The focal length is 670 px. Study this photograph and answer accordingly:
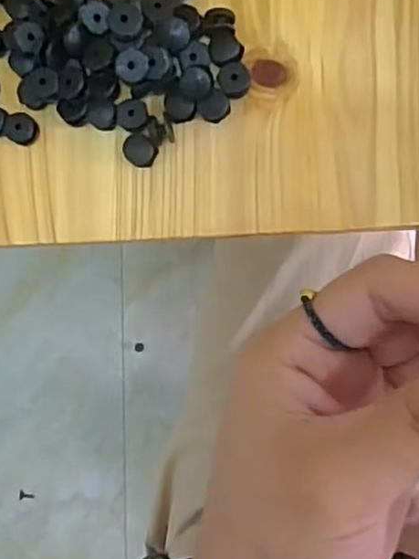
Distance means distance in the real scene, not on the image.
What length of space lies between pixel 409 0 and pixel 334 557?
227 millimetres

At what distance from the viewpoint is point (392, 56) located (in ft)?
0.92

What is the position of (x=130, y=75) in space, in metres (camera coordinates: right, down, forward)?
(-0.032, -0.082, 0.268)

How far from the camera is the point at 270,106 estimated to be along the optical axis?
286 millimetres

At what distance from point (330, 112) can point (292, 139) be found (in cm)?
2.0

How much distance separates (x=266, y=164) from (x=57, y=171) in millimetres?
93

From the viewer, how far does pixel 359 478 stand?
0.493ft

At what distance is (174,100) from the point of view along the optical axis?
28.4cm

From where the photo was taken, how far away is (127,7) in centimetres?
27.4

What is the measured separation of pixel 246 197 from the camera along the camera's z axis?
0.943ft

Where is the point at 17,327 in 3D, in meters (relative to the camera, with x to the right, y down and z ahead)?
(-0.307, 0.076, 1.074)

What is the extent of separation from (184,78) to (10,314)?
2.836 ft

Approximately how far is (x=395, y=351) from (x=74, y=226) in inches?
6.49

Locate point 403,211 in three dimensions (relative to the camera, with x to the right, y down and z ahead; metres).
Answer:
(0.081, -0.029, 0.279)

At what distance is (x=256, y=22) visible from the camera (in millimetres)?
287

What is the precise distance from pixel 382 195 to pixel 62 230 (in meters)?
0.14

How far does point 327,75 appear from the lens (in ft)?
0.93

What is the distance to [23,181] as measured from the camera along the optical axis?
11.82 inches
